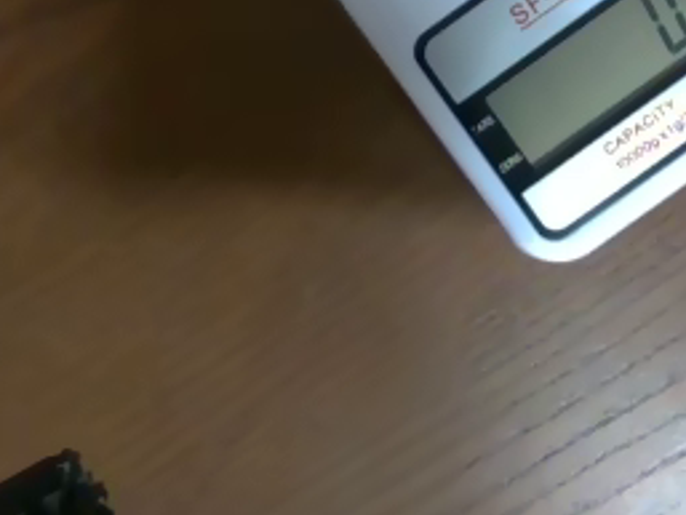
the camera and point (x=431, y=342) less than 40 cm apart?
Yes

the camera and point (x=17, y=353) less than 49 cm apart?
Yes

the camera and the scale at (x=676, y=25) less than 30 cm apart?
Yes

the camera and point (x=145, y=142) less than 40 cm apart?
Yes

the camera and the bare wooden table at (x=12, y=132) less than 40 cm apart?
Yes

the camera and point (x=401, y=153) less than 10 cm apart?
No

